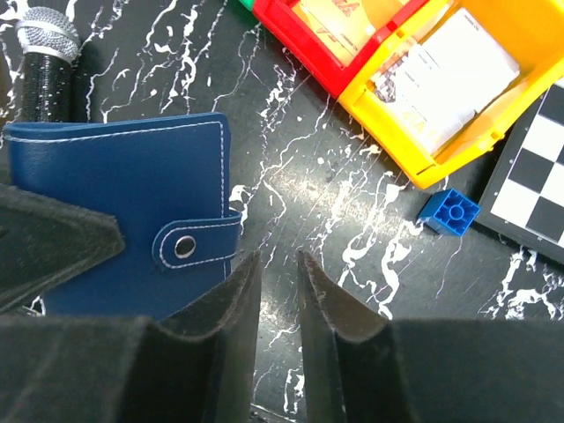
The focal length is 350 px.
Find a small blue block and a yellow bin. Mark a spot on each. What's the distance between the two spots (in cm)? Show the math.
Small blue block: pixel (449, 213), depth: about 31.2 cm
Yellow bin: pixel (527, 26), depth: about 31.8 cm
Offset in the image plane: about 18.9 cm
Depth offset = 31.8 - 31.2 = 0.6 cm
Distance = sqrt(offset in the image plane^2 + depth offset^2) = sqrt(18.9^2 + 0.6^2) = 18.9 cm
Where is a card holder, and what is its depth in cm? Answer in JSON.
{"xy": [155, 174], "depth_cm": 12.5}
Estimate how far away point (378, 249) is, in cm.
35.3
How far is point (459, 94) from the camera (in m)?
0.340
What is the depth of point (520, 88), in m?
0.300
